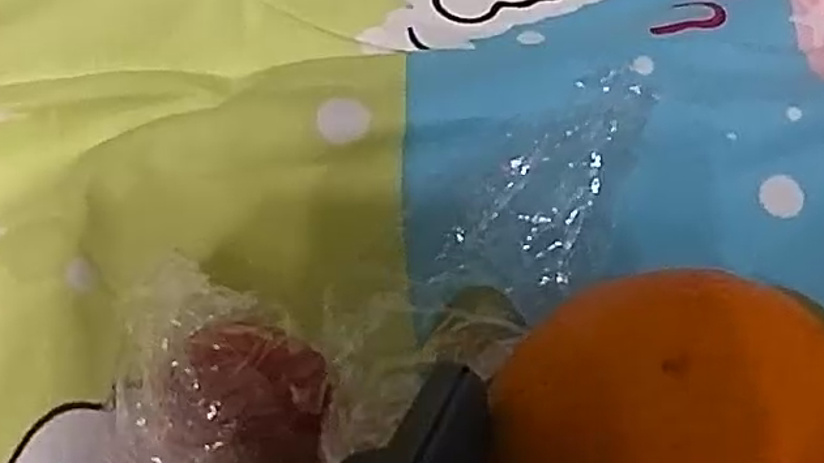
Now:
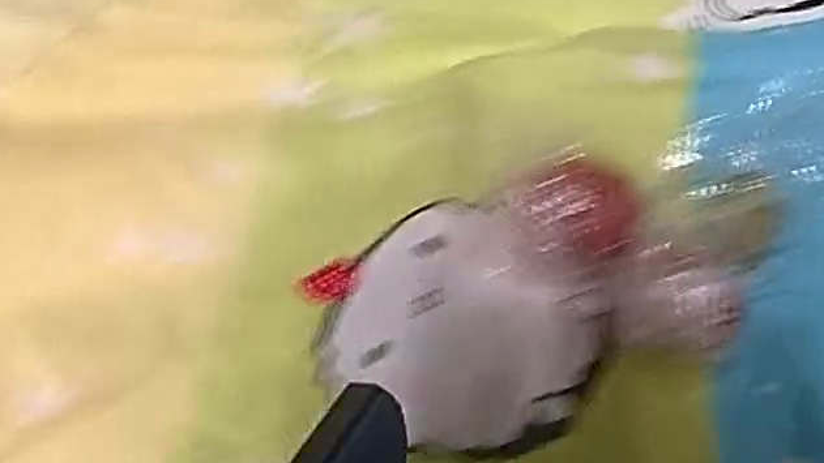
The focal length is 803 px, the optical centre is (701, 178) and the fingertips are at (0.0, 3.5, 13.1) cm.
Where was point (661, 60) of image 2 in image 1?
[361, 106]
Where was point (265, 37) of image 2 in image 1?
out of view
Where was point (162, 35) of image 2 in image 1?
out of view
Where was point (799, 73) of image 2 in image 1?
[553, 101]
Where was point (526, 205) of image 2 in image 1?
[174, 392]
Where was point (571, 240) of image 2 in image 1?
[239, 436]
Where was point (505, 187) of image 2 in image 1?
[149, 364]
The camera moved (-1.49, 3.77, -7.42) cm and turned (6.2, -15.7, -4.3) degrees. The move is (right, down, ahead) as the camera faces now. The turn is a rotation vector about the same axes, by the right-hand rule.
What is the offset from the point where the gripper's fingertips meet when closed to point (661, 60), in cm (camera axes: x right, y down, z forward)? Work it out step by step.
Same point in image 1: (361, 106)
Lens distortion: large, but it mostly cancels out here
With the camera's turn undone = (361, 106) rotated by (-6.2, 15.7, 4.3) degrees = (602, 180)
Shift in y = 180 - 60 = 120 px
Pixels from centre = 180 - 178 = 2 px
Depth = (focal length × move down - pixels from centre × move ahead) / shift = (803 × 3.77 - 2 × (-7.42)) / 120 = (3027.31 - (-14.84)) / 120 = 3042.15 / 120 = 25.4 cm
Right of the camera = (x - centre x) × depth / focal length = (661 - 701) × 25.4 / 803 = -1.3 cm
Down from the camera = (y - centre y) × depth / focal length = (60 - 178) × 25.4 / 803 = -3.7 cm
From the fingertips = (right, down, depth) - fingertips = (-1.3, -3.7, 25.4) - (0.0, 3.5, 13.1) = (-1.3, -7.2, 12.3) cm
Between the fingers? no
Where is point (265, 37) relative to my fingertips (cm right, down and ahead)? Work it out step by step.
Same point in image 1: out of view, so can't triangulate
Depth by eye ≈ 21.6 cm
Right of the camera ≈ -13.3 cm
Down from the camera ≈ -4.3 cm
From the fingertips = (right, down, depth) - fingertips = (-13.3, -4.3, 21.6) - (0.0, 3.5, 13.1) = (-13.3, -7.8, 8.5) cm
Between the fingers? no
